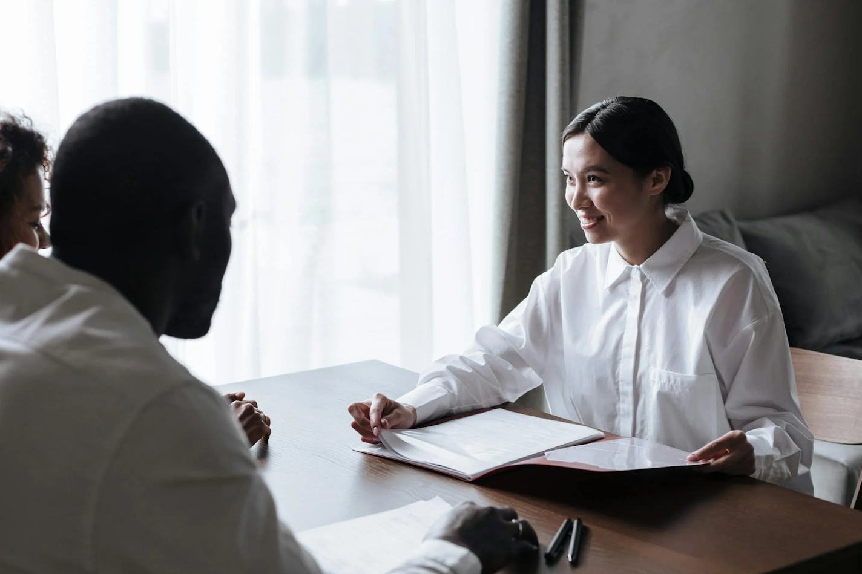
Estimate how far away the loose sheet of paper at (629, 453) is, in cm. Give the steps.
Endpoints: (544, 454), (688, 454)
Real size ≈ 19.5 cm
Apparent size = 688 - 544 = 144 px
Focal length ≈ 900 px
Depth = focal length · real size / apparent size = 900 · 19.5 / 144 = 121.9 cm
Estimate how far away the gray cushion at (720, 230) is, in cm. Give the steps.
Endpoints: (692, 217), (742, 238)
Real size ≈ 17.4 cm
Apparent size = √((742 - 692)² + (238 - 217)²) = 54 px
Depth = focal length · real size / apparent size = 900 · 17.4 / 54 = 290.0 cm
